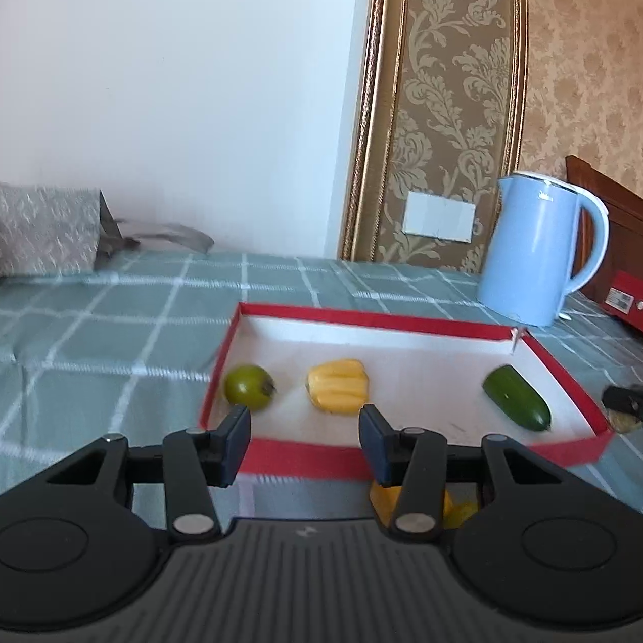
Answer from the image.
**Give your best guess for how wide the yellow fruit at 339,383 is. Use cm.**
roughly 4.6 cm

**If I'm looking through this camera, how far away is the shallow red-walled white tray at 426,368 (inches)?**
roughly 13.7 in

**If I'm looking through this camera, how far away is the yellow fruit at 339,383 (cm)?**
roughly 27.2 cm

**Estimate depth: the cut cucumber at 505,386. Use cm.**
roughly 28.8 cm

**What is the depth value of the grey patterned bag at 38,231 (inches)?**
roughly 16.6 in

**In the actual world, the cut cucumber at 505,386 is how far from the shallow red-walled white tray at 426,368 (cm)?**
roughly 8.2 cm

